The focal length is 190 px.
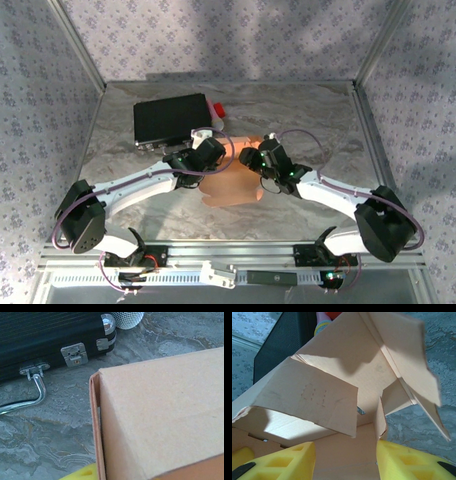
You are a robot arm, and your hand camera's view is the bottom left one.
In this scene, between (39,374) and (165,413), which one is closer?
(165,413)

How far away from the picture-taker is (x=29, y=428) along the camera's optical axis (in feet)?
0.759

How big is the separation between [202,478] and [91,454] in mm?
120

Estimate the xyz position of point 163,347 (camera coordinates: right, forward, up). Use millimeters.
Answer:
(70, 268, 66)

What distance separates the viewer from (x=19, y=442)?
0.740ft

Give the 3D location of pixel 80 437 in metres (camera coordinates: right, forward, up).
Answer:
(-0.038, 0.227, -0.049)

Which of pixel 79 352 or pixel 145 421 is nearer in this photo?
pixel 145 421

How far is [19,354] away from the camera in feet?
0.661

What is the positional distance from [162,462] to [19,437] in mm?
226

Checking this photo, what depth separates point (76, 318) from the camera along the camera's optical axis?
20.5 centimetres

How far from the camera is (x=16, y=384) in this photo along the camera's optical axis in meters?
0.252

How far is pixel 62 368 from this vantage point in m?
0.259

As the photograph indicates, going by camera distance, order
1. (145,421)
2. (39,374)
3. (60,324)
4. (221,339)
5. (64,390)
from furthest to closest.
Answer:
(221,339) → (64,390) → (39,374) → (60,324) → (145,421)

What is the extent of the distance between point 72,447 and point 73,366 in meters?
0.100

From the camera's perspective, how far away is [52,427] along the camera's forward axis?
0.232 m

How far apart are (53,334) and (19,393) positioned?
9.7 cm

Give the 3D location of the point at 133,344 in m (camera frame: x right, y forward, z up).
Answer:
(0.030, 0.271, 0.071)

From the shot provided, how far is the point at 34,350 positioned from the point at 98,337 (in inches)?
2.77

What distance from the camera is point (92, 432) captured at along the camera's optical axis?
0.230 metres

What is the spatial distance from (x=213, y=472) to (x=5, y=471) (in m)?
0.213

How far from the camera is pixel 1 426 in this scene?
0.233 m

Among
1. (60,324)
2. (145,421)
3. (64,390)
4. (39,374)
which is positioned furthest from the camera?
(64,390)

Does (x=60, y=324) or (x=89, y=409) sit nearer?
(x=60, y=324)
